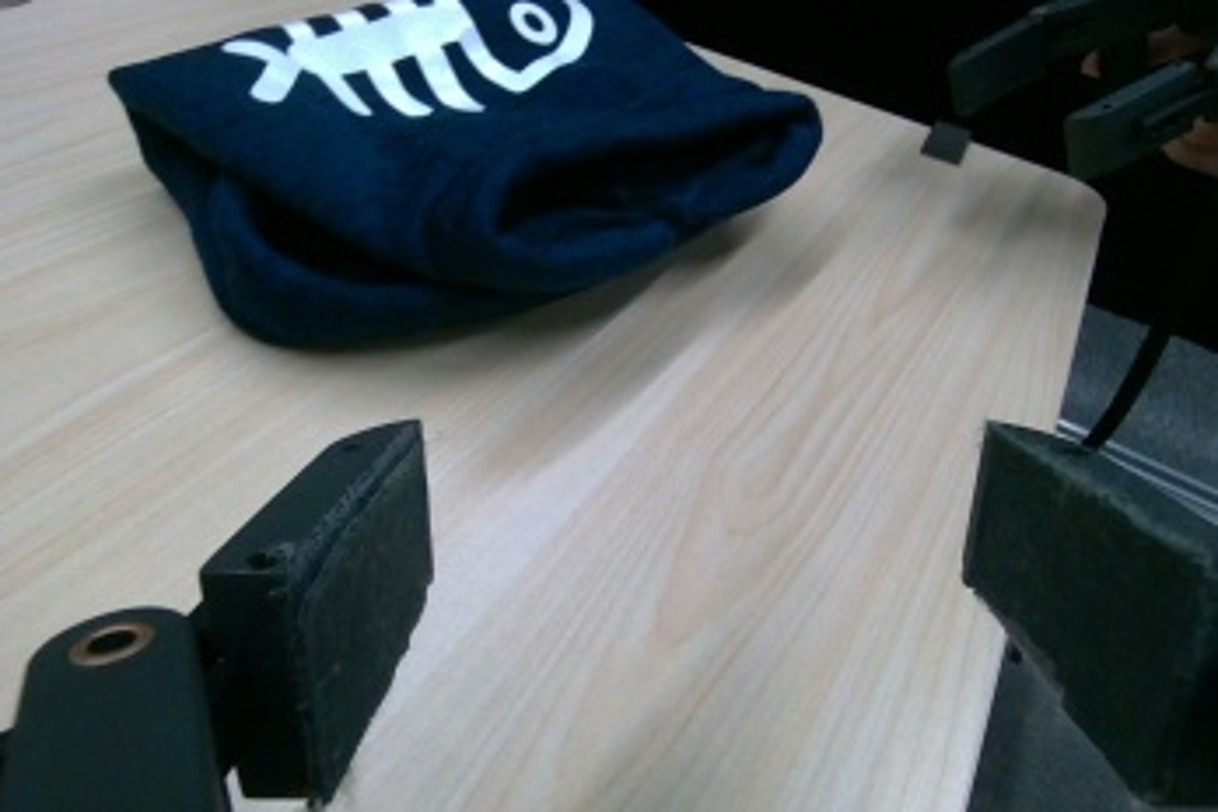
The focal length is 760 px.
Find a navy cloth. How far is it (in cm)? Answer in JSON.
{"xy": [428, 162], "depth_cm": 21.5}
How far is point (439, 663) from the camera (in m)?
0.159
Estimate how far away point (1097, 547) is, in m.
0.076
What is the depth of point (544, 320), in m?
0.246
